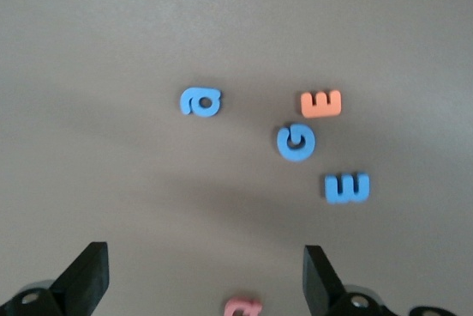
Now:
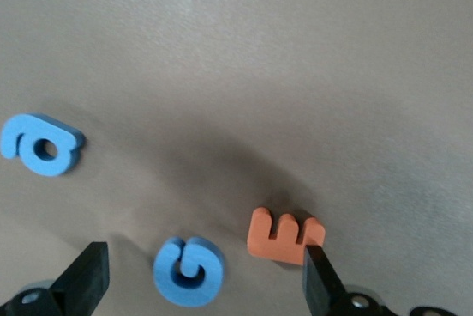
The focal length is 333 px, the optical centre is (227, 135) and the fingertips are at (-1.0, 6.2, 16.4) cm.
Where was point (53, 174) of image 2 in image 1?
[211, 115]
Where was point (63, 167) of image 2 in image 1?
[216, 110]
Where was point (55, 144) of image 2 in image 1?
[209, 98]
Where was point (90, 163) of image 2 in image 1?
[227, 104]
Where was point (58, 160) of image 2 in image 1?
[213, 106]
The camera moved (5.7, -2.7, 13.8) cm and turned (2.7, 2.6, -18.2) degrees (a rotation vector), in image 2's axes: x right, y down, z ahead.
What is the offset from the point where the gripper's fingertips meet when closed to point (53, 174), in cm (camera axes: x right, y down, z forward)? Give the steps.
Match in image 1: (211, 115)
Lens distortion: small
Without the rotation = (211, 115) rotated by (-2.7, -2.6, 18.2) degrees = (201, 124)
Disparity in x = 201 - 53 = 148 px
Pixels from centre = 201 - 227 = -26 px
Depth = (focal length × move right - pixels from centre × move ahead) / disparity = (333 × 5.7 - (-26) × 13.8) / 148 = (1898.1 - (-358.8)) / 148 = 2256.9 / 148 = 15.2 cm
Right of the camera = (x - centre x) × depth / focal length = (53 - 227) × 15.2 / 333 = -7.9 cm
Down from the camera = (y - centre y) × depth / focal length = (174 - 135) × 15.2 / 333 = 1.8 cm
From the fingertips = (right, down, depth) - fingertips = (-7.9, 1.8, 15.2) - (-1.0, 6.2, 16.4) = (-6.9, -4.4, -1.2) cm
Would closing now pinch that exact spot? no
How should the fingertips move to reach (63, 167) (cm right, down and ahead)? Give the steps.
Match in image 1: (216, 110)
Lens distortion: small
Without the rotation = (216, 110) rotated by (-2.7, -2.6, 18.2) degrees = (207, 121)
Disparity in x = 207 - 63 = 144 px
Pixels from centre = 207 - 227 = -20 px
Depth = (focal length × move right - pixels from centre × move ahead) / disparity = (333 × 5.7 - (-20) × 13.8) / 144 = (1898.1 - (-276)) / 144 = 2174.1 / 144 = 15.1 cm
Right of the camera = (x - centre x) × depth / focal length = (63 - 227) × 15.1 / 333 = -7.4 cm
Down from the camera = (y - centre y) × depth / focal length = (167 - 135) × 15.1 / 333 = 1.5 cm
From the fingertips = (right, down, depth) - fingertips = (-7.4, 1.5, 15.1) - (-1.0, 6.2, 16.4) = (-6.4, -4.7, -1.3) cm
Would closing now pinch that exact spot? no
